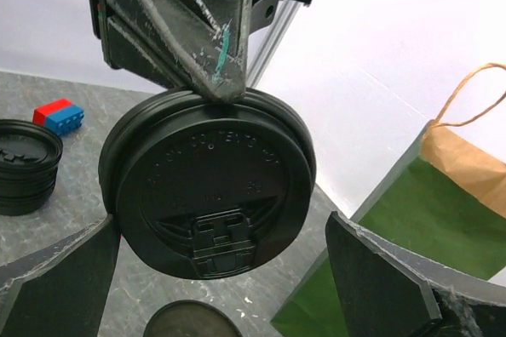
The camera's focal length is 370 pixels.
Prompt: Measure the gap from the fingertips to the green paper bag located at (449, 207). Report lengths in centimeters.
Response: The separation between the fingertips and the green paper bag located at (449, 207) measures 25.0 cm.

